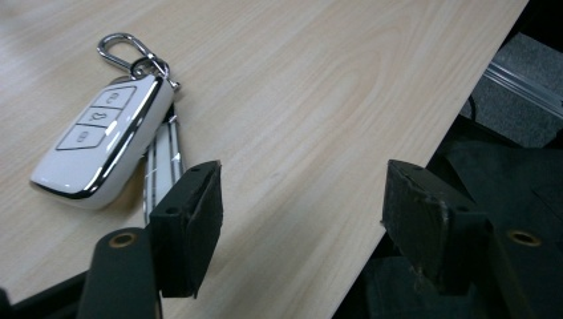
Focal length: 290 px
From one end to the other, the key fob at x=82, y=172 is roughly 6 cm.
